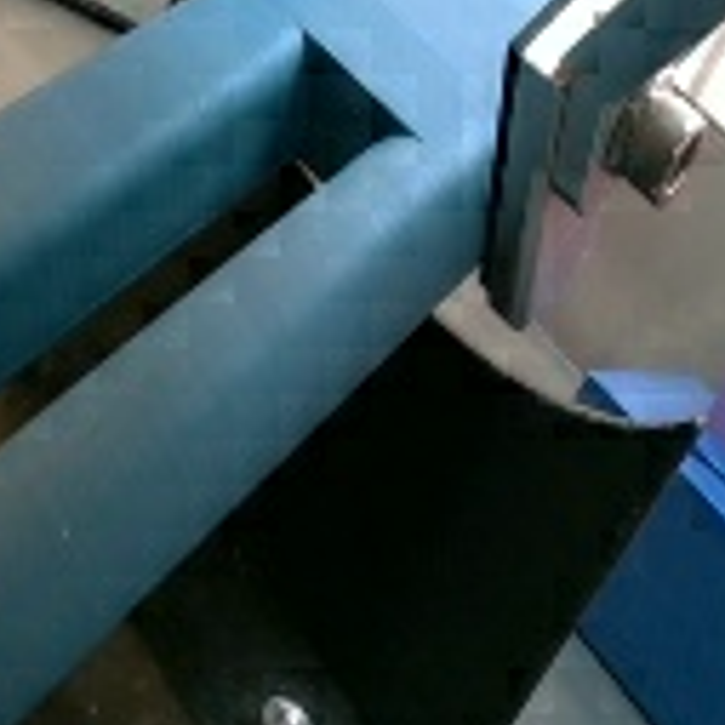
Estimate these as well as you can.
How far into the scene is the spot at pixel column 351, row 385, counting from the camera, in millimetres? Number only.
112
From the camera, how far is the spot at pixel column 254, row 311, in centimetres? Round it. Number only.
10
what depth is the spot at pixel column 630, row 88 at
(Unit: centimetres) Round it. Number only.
10
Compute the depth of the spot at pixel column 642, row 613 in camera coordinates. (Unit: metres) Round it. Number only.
0.27
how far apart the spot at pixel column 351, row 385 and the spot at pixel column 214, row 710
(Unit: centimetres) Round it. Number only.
5
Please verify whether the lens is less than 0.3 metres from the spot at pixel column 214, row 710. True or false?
true
